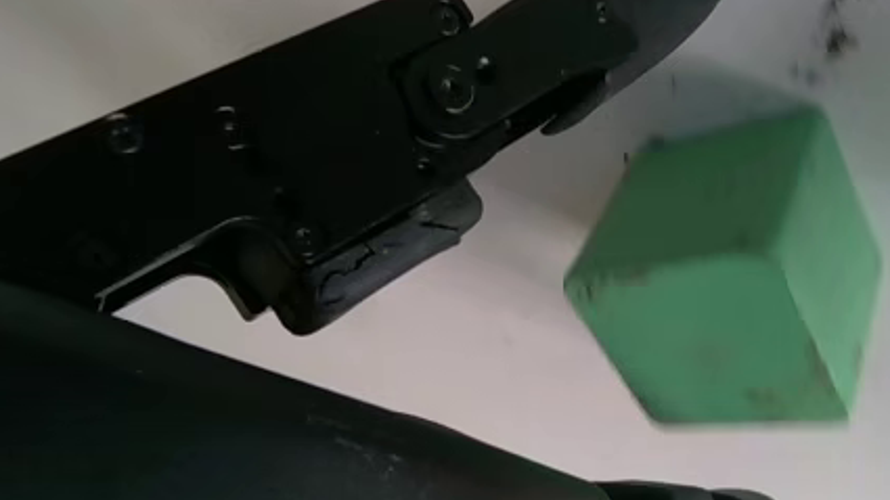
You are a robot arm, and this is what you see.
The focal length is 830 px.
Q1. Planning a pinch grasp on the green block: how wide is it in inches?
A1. 2.7in.

